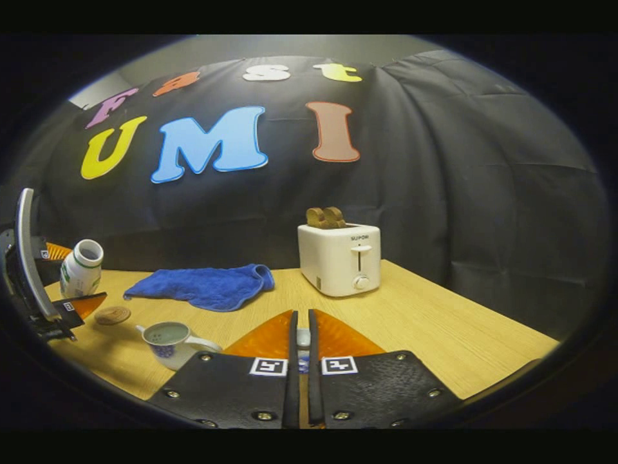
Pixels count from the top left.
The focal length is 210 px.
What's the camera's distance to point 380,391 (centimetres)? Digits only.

5

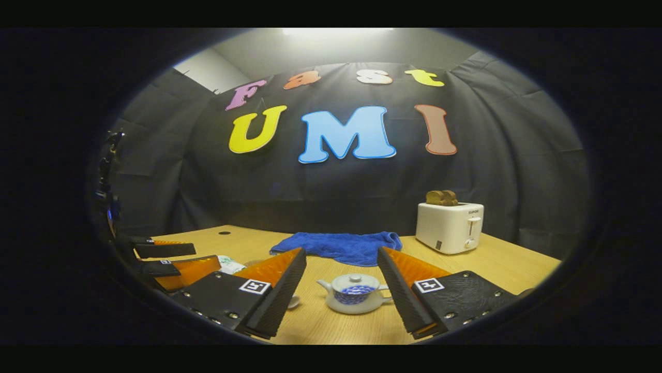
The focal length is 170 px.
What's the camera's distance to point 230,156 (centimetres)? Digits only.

73

